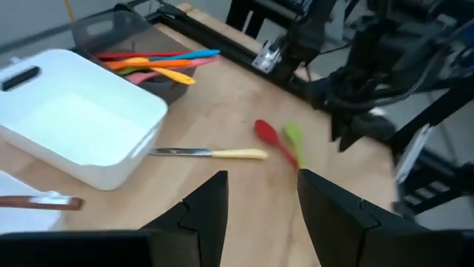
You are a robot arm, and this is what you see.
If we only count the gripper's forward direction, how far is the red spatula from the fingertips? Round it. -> Looks like 37 cm.
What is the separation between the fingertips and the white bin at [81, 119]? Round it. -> My estimate: 38 cm.
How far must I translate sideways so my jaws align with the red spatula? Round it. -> 5 cm to the right or so.
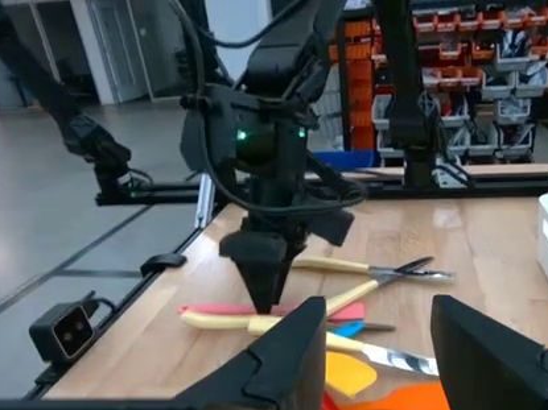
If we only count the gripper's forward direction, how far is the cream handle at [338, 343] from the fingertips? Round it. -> Looks like 25 cm.
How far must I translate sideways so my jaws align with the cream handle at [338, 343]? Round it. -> 1 cm to the left or so.
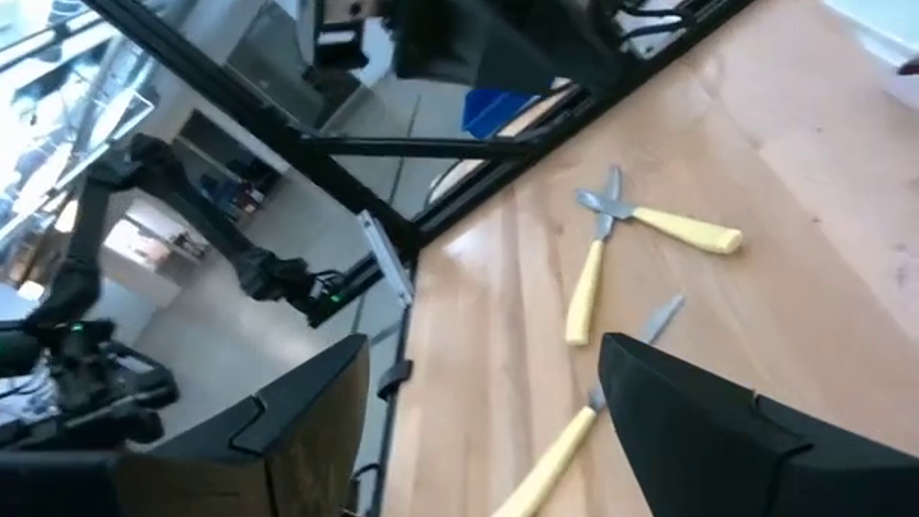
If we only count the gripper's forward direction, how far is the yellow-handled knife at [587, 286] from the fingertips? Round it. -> Looks like 31 cm.
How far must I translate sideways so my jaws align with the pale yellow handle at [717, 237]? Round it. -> 20 cm to the right or so.
